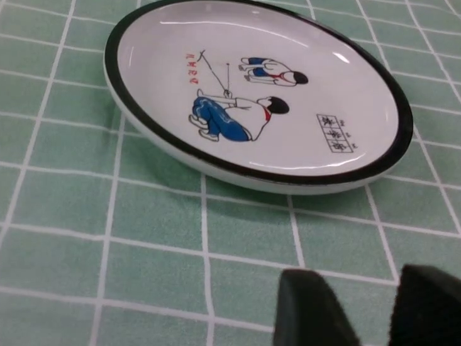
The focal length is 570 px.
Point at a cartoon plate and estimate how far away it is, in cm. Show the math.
Location: (265, 101)
Edge pixels: (107, 44), (407, 148)
Size in pixels = √((407 - 107)² + (148 - 44)²) = 318 px
Actual size ≈ 19.3 cm
Distance = focal length × actual size / size in pixels = 570 × 19.3 / 318 = 34.6 cm
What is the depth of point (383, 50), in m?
0.477
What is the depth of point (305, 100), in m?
0.389
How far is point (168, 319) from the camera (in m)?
0.252
